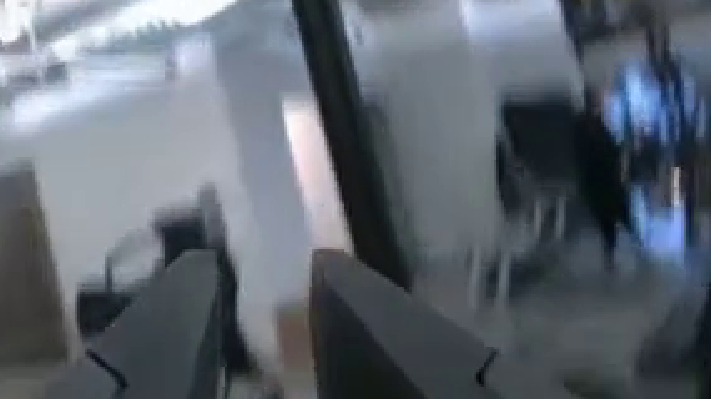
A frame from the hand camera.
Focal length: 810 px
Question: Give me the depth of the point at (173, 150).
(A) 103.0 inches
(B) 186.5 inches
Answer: B

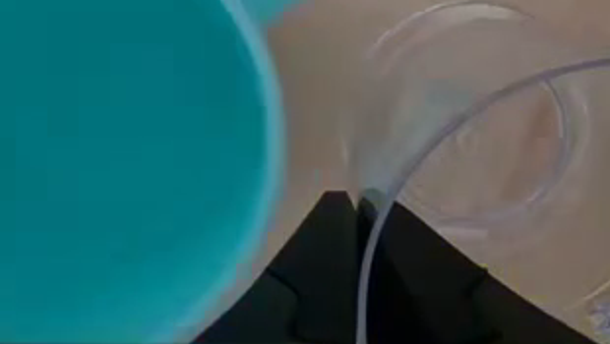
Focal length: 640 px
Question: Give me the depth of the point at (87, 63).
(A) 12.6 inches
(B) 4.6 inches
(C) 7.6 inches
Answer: C

